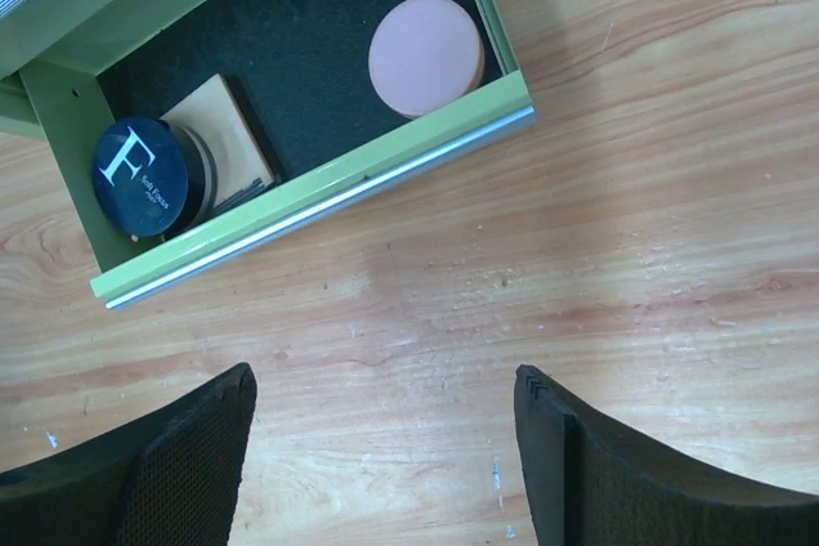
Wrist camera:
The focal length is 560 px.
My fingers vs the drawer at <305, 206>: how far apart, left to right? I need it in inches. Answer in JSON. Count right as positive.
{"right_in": -1.6}
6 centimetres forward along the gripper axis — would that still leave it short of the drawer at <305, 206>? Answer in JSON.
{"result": true}
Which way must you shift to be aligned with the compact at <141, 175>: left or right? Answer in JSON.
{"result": "left"}
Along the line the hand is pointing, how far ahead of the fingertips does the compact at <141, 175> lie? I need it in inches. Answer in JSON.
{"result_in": 6.3}
